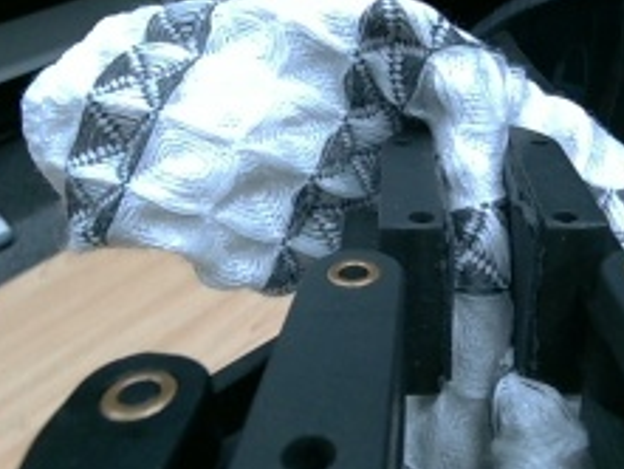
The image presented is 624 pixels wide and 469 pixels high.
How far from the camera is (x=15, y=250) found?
1.669 m

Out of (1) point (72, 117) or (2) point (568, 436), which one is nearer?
(2) point (568, 436)

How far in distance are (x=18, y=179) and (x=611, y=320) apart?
2064 mm

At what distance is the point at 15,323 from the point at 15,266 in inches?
49.73

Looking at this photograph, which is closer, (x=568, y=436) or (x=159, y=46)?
(x=568, y=436)

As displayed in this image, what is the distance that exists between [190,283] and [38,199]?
1.538m

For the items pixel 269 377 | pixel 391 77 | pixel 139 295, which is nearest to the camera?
pixel 269 377

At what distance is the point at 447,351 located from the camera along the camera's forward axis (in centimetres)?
8.5

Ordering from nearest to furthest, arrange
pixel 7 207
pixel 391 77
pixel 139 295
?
1. pixel 391 77
2. pixel 139 295
3. pixel 7 207

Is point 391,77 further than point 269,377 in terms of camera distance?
Yes

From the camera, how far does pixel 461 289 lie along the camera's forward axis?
9.3 centimetres

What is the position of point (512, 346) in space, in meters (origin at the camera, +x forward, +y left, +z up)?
(0.091, -0.031, -0.017)

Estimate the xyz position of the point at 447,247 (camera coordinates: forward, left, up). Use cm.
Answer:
(8.2, -1.9, -0.2)

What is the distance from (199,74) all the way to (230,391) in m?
0.059

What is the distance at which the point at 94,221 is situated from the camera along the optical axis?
4.30 inches

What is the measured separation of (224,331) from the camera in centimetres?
41.2

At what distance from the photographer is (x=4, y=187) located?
1.910 metres

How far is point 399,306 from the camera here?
68 mm

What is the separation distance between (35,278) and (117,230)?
0.416 m

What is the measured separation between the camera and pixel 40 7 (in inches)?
74.40

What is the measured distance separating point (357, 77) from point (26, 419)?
13.95 inches

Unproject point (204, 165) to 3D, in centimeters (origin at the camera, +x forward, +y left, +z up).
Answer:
(10.5, 1.7, 1.2)

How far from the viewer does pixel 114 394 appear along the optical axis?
2.62 inches
